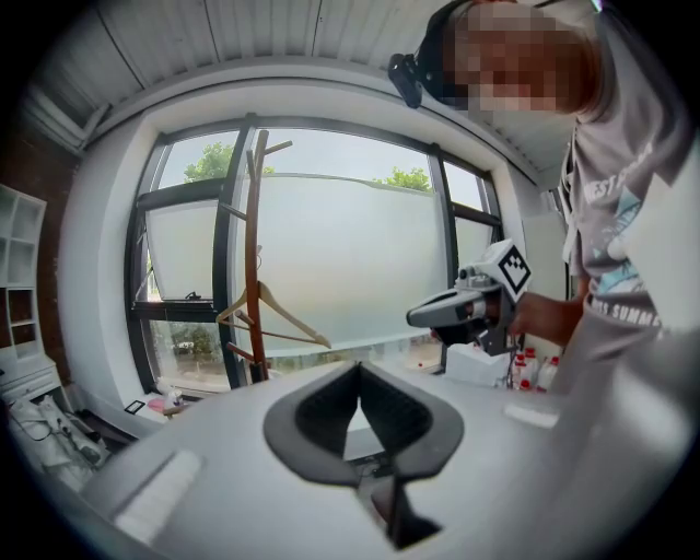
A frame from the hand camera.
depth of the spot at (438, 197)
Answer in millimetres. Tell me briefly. From where the picture was taken, the spot at (438, 197) is about 1348 millimetres away.
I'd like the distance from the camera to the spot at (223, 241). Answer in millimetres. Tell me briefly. The camera is separated from the spot at (223, 241) by 849 millimetres.
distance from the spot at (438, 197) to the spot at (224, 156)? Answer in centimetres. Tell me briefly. Going straight from the spot at (438, 197) to the spot at (224, 156) covers 188.0 centimetres.
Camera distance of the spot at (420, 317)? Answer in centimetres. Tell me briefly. The camera is separated from the spot at (420, 317) by 21.4 centimetres.
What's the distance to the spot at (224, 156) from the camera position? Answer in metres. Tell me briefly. In this image, the depth of the spot at (224, 156) is roughly 0.948 metres.
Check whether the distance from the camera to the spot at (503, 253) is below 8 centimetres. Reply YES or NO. NO
